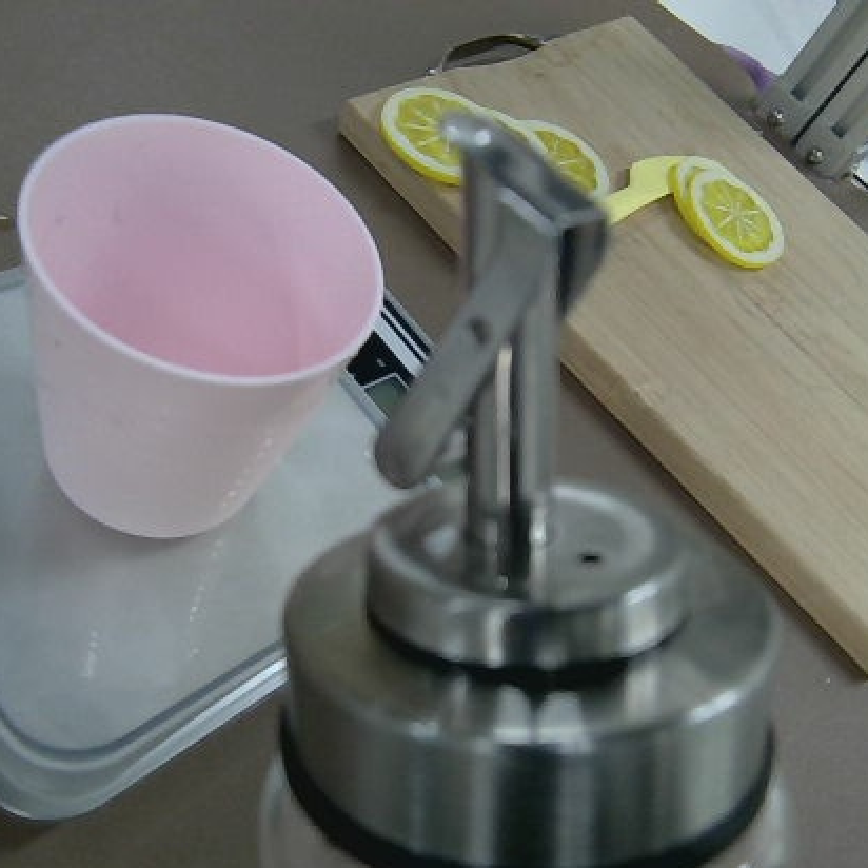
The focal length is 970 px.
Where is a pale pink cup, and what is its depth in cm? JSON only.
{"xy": [207, 274], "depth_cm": 25.1}
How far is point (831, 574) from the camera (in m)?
0.384
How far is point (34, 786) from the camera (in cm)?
22.5
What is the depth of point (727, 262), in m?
0.469
